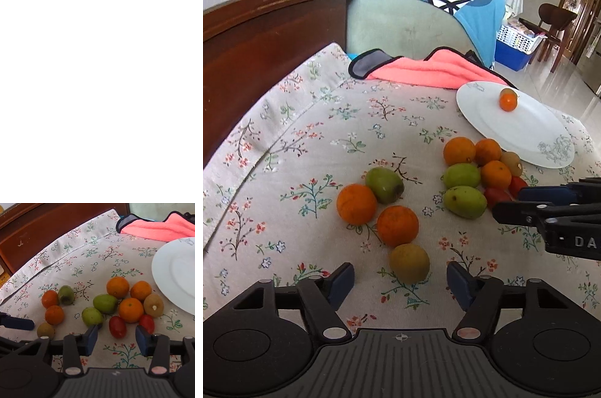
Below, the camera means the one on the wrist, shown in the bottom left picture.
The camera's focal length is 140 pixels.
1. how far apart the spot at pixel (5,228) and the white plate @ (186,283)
40.5 cm
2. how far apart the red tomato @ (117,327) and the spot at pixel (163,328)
5.8 cm
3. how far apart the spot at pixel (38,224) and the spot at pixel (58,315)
26.0 cm
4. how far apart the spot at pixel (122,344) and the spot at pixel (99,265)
16.7 cm
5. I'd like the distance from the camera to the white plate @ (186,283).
Somewhere near 19.6 cm.
